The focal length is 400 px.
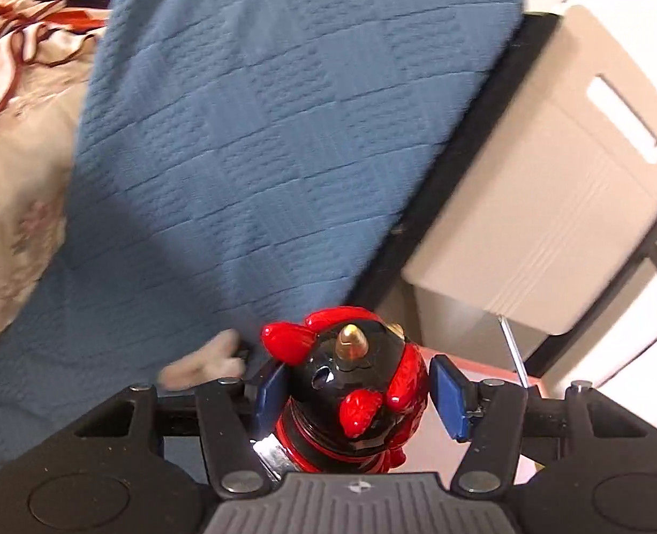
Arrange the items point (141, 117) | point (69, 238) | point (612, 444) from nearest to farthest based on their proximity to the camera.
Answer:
point (612, 444), point (141, 117), point (69, 238)

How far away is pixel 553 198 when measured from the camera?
0.370 meters

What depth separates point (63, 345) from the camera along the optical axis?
0.354 meters

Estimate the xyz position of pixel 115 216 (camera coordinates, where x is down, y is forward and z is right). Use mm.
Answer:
(-57, 400, -241)

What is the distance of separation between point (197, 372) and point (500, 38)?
0.440 metres

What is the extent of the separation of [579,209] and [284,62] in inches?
13.62

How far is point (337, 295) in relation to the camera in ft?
1.451

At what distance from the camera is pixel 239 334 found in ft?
1.542

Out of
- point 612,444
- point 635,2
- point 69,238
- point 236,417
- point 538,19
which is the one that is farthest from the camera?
point 635,2

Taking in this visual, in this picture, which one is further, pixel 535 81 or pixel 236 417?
pixel 535 81

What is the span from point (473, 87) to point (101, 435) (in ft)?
1.185

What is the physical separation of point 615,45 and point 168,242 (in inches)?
20.52

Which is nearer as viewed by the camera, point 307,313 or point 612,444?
point 612,444

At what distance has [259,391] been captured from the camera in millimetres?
104

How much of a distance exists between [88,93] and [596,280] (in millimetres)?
639

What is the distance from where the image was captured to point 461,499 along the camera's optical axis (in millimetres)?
53

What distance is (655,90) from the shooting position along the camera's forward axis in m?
0.295

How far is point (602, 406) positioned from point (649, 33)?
3.422 ft

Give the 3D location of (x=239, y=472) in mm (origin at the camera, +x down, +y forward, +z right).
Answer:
(36, 63, -16)

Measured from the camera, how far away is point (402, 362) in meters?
0.132

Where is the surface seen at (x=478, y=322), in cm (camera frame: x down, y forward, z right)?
(13.6, 92.6, 36.9)

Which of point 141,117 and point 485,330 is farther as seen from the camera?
point 485,330

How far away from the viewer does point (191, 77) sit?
325 millimetres
